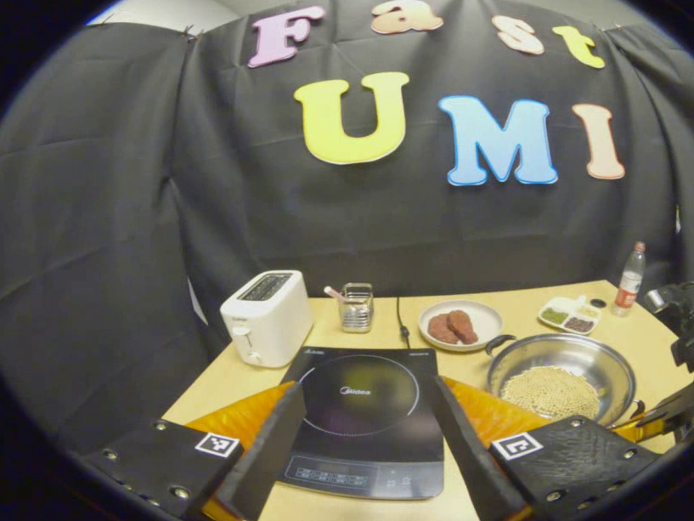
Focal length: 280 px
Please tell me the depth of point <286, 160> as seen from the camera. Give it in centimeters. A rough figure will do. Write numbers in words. seventy-eight centimetres
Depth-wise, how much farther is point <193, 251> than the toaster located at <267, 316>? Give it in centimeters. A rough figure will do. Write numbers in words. forty-three centimetres
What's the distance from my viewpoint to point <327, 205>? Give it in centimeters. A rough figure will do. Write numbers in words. eighty-one centimetres
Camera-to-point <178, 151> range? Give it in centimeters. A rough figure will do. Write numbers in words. eighty-two centimetres
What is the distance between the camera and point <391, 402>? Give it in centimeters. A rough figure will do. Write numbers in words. thirty-eight centimetres
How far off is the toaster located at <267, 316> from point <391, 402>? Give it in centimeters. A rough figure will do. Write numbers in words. twenty-nine centimetres
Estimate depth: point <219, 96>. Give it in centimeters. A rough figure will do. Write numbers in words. seventy-four centimetres
